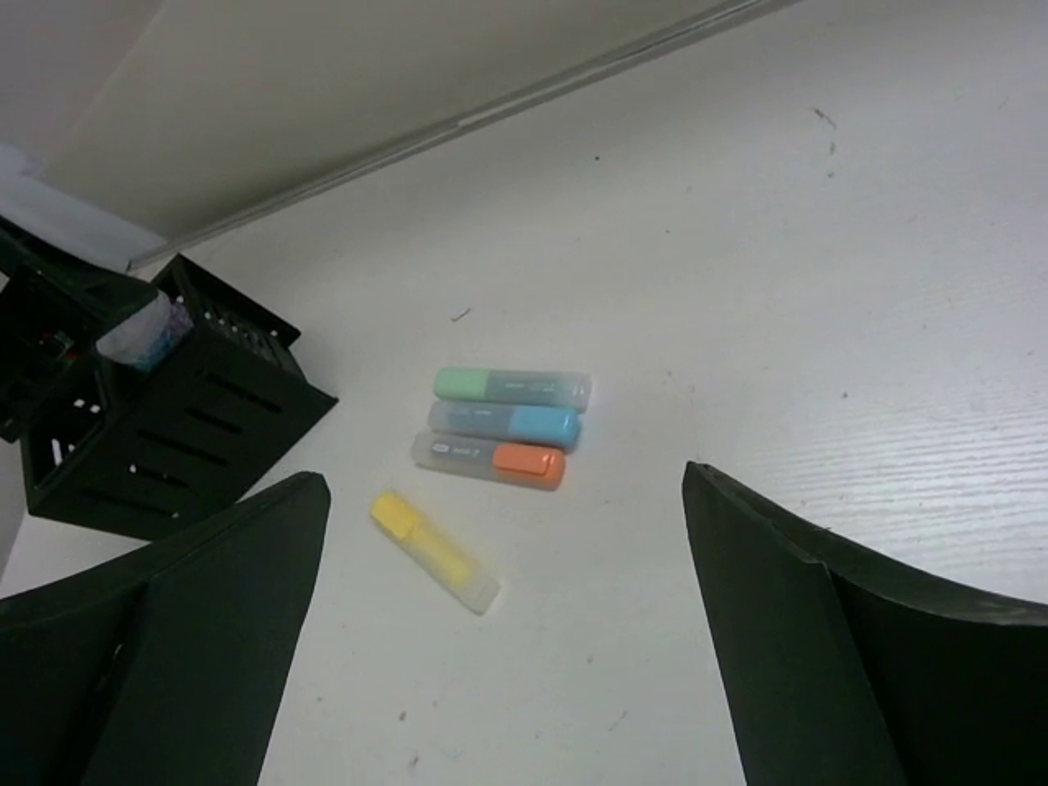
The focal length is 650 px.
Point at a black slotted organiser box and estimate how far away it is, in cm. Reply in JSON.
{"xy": [140, 454], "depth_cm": 46.1}
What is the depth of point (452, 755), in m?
0.374
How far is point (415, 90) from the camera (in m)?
0.618
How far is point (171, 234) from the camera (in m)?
0.860
